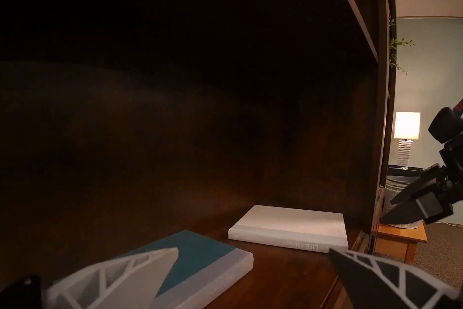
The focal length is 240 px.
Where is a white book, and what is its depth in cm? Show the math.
Location: (270, 225)
Endpoints: (236, 222), (346, 234)
Apparent size = sqrt((346 - 236)**2 + (234 - 222)**2) = 111 px
True size ~ 23.7 cm
Distance = focal length * true size / apparent size = 240 * 23.7 / 111 = 51.2 cm
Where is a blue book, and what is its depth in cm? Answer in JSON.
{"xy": [207, 266], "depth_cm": 34.1}
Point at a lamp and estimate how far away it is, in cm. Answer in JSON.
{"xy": [408, 121], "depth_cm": 239.5}
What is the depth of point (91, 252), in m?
0.317
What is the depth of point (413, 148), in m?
2.804
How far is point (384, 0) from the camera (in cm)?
45.9
